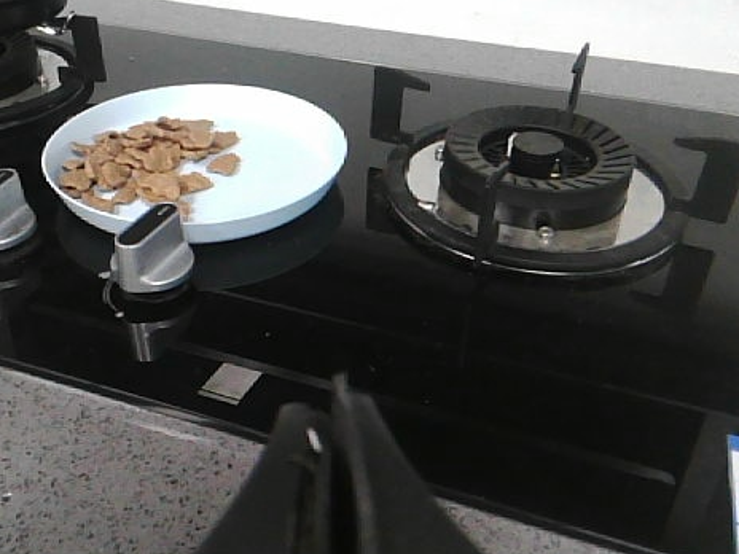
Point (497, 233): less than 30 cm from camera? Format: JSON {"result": false}
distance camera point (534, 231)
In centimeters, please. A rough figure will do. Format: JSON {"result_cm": 44}
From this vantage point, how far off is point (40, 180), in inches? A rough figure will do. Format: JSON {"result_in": 19}
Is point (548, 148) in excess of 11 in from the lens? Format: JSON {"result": true}
